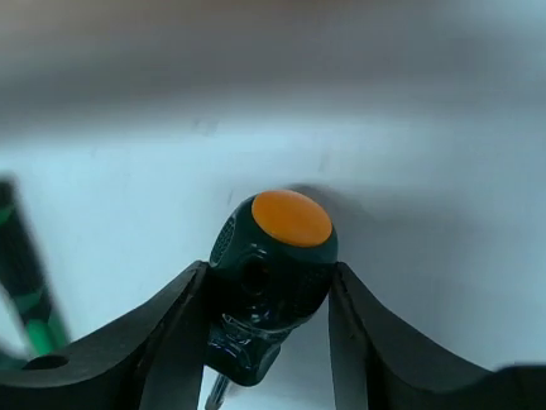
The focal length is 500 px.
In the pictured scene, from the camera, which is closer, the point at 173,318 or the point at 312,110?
the point at 173,318

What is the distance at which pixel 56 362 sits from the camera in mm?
77

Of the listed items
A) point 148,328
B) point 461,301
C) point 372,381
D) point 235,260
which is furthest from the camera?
point 461,301

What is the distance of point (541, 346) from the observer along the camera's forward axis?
14.7 cm

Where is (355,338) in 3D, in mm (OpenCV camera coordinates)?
(15, 25, 90)

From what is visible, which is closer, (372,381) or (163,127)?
(372,381)

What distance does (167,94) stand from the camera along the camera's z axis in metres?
0.15

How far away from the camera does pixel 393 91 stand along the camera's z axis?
0.13 m

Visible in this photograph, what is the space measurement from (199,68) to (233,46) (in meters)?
0.01

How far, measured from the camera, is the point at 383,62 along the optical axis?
0.431 ft

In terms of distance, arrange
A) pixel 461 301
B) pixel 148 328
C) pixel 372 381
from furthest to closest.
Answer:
pixel 461 301 → pixel 148 328 → pixel 372 381

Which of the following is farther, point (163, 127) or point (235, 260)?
point (163, 127)

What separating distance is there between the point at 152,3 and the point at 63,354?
0.10 meters

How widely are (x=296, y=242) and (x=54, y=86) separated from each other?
0.10 metres

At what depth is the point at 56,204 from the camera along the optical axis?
0.599 ft

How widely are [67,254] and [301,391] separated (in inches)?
4.02

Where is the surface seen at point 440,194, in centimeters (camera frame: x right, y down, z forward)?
(4.8, -0.3, 13.9)

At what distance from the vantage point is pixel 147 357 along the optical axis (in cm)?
8.0

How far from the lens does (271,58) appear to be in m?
0.14

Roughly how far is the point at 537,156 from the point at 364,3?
0.06m

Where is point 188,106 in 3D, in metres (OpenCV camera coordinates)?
(-0.025, -0.030, 0.153)

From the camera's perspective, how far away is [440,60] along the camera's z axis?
0.417 feet
